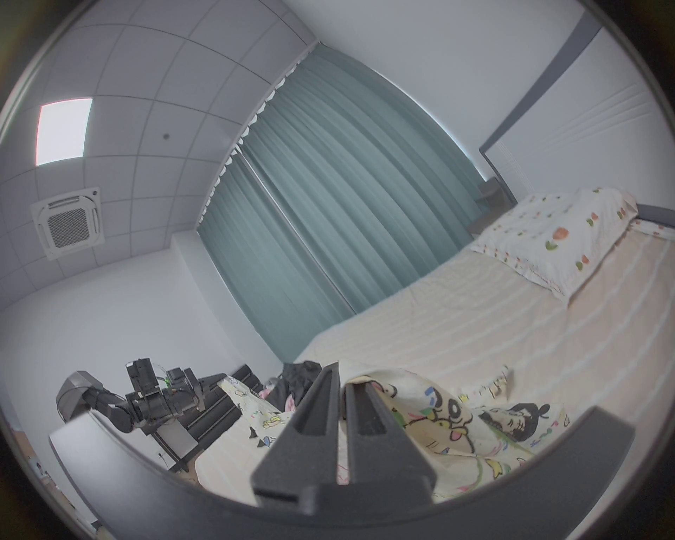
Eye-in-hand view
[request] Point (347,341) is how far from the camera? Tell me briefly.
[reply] That's 109 cm.
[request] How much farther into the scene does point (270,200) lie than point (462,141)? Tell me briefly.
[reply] Close to 91 cm.
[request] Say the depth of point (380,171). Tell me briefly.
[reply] The camera is 140 cm from point (380,171).
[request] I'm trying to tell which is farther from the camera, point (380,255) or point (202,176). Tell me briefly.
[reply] Point (202,176), it's more distant.
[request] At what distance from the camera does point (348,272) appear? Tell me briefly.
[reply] Depth: 176 cm.
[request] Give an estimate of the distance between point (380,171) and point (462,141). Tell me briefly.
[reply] Straight line: 70 cm.
